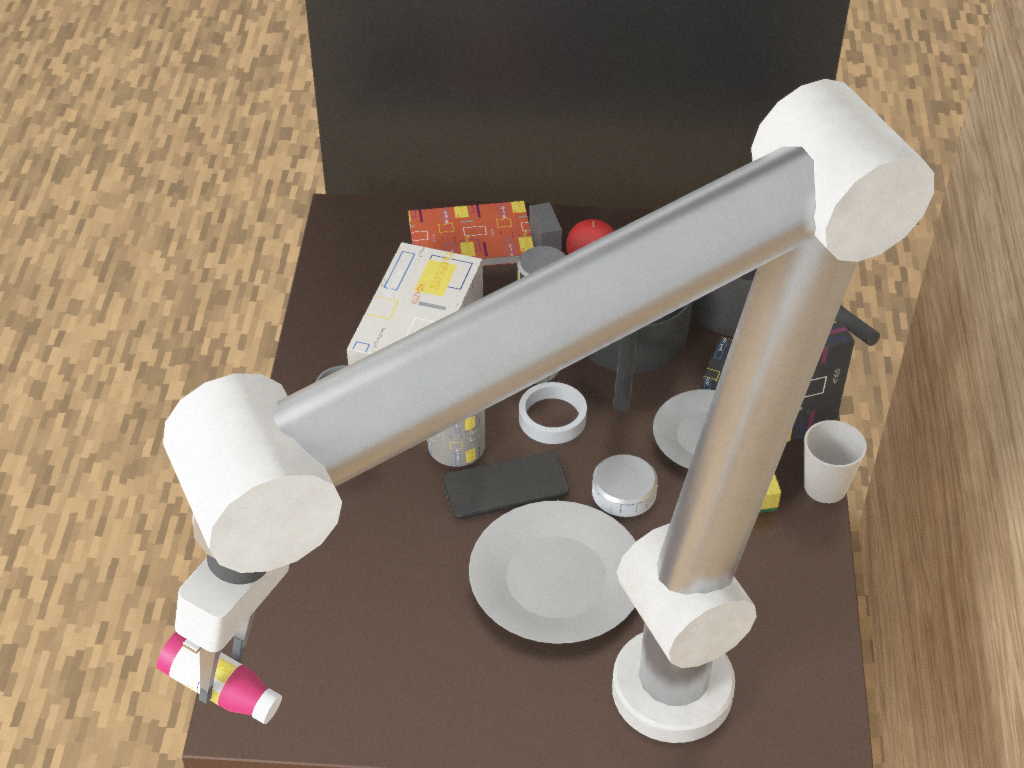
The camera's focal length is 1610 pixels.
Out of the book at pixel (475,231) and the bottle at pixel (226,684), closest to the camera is the bottle.
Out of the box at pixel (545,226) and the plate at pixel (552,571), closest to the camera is the plate.
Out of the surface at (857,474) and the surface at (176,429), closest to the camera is the surface at (176,429).
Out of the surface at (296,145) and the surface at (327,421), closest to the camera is the surface at (327,421).
